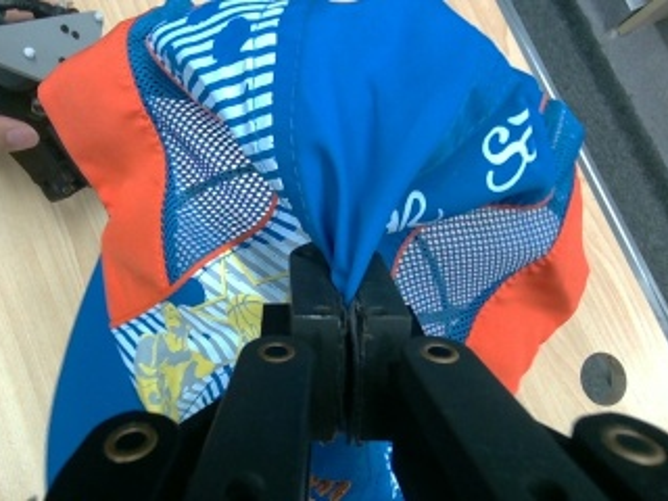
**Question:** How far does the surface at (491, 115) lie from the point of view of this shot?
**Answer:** 119 mm.

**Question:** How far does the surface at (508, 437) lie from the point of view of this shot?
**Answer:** 57 mm.

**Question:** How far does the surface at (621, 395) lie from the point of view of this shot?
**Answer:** 458 mm.

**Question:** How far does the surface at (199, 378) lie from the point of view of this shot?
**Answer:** 132 mm.

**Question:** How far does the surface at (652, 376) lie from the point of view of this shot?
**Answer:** 471 mm.

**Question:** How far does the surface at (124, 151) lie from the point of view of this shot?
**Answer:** 136 mm.

